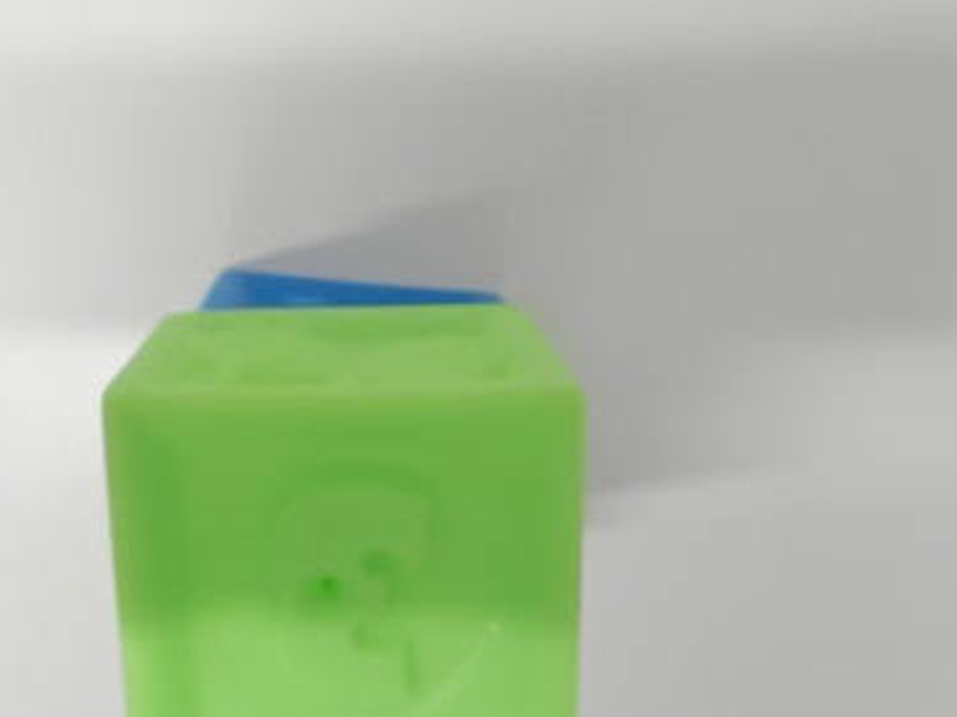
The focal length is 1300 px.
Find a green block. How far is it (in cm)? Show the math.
Location: (346, 488)
Opposite edges: (116, 564), (578, 557)
Span in the image = √((578 - 116)² + (564 - 557)²) = 462 px
True span ≈ 5.3 cm
Depth = focal length × true span / span in the image = 1300 × 5.3 / 462 = 14.9 cm
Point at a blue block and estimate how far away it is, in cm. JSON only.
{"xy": [238, 290], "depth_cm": 23.8}
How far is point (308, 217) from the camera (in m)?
0.241
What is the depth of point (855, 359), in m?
0.248
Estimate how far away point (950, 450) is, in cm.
25.3
